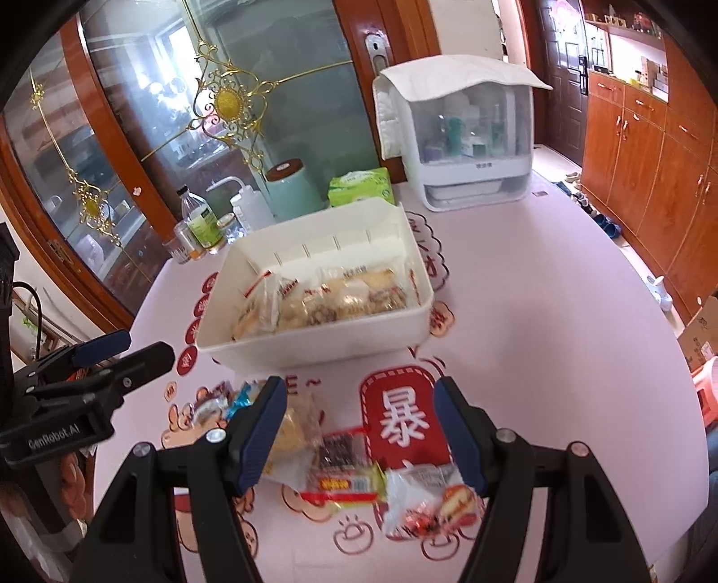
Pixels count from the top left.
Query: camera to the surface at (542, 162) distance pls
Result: 1.870 m.
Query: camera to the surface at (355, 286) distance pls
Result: 0.375 m.
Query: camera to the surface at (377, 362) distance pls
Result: 0.340 m.
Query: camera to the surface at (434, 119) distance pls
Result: 0.360 m.
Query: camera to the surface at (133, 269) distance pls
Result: 1.162 m.
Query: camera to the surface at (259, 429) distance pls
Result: 0.082 m.
